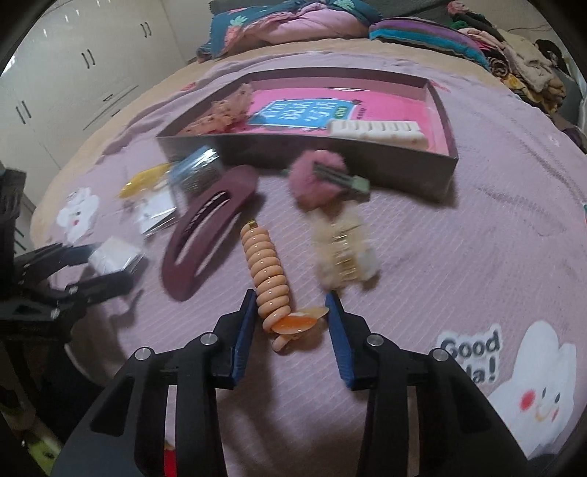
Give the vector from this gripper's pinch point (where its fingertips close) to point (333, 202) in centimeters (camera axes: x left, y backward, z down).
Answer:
(-2.8, -2.4, -6.3)

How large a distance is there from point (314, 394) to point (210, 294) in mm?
86

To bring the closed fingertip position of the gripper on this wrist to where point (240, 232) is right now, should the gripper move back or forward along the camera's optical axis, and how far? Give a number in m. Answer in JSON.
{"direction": "forward", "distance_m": 0.025}

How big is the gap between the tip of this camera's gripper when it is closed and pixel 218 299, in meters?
0.046

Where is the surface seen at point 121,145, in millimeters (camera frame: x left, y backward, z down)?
(358, -342, -202)

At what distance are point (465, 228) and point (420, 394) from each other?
0.385ft

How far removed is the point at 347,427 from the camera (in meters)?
0.079

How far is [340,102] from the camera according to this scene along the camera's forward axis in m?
0.244

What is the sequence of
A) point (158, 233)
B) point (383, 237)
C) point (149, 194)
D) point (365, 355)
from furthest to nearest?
point (149, 194), point (158, 233), point (383, 237), point (365, 355)

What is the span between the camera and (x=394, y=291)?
11.5 centimetres

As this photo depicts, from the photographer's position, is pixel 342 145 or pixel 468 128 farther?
pixel 468 128

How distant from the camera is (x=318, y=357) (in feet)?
0.338

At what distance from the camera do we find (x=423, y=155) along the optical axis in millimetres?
118

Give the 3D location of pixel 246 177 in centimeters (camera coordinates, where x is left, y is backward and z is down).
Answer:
(3.2, -15.5, -4.6)

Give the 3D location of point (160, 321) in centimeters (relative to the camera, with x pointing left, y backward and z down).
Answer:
(8.8, -12.7, 5.4)

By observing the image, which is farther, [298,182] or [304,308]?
[298,182]

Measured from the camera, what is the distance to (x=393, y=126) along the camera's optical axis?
0.135 m

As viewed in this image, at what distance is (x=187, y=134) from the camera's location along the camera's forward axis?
25.3 cm

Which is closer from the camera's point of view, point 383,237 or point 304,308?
point 304,308

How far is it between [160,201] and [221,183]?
0.075 metres

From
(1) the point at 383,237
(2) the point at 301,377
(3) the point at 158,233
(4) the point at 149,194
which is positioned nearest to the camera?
(2) the point at 301,377

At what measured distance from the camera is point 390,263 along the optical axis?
0.406 feet

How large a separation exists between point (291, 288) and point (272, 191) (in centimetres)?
7.9

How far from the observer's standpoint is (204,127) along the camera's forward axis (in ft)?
0.773

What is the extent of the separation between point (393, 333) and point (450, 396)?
0.059m

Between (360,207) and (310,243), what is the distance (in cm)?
4.4

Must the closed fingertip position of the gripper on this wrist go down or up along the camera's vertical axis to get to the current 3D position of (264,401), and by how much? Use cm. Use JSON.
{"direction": "down", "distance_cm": 4.5}
